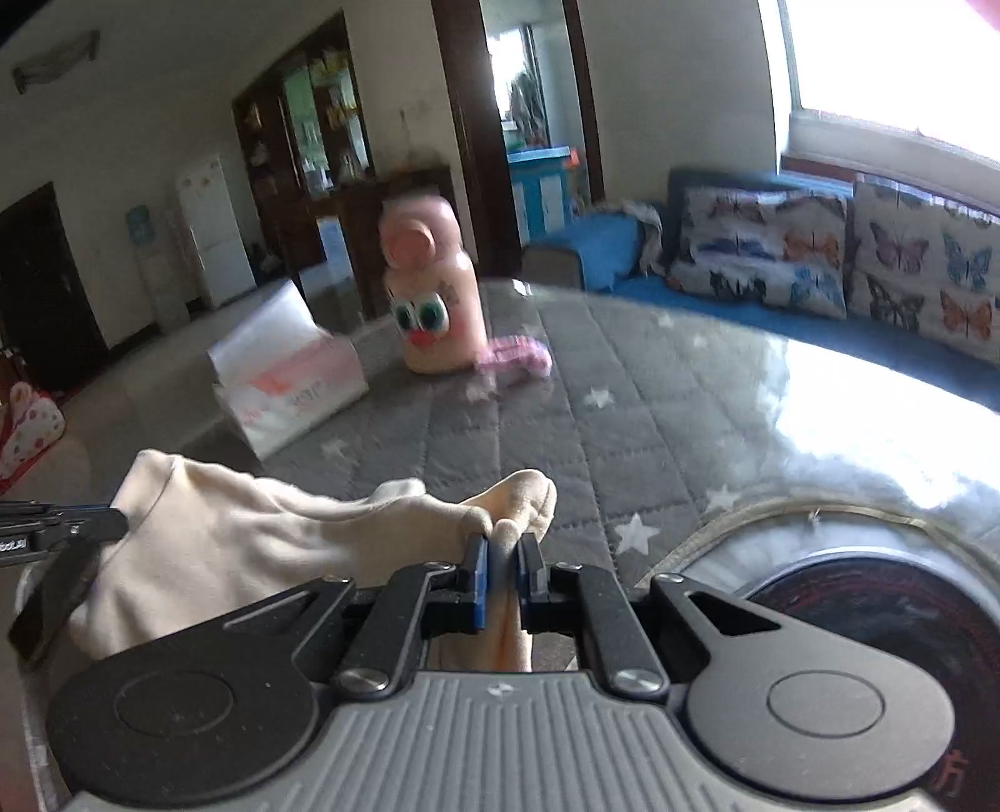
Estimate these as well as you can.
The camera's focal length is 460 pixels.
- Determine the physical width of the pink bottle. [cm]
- Measured across, the pink bottle comes to 7.7 cm.
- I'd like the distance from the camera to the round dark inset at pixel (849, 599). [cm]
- Measured from the camera, the round dark inset at pixel (849, 599) is 17.8 cm away.
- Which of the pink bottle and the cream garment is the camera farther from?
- Of the pair the pink bottle and the cream garment, the one farther out is the pink bottle.
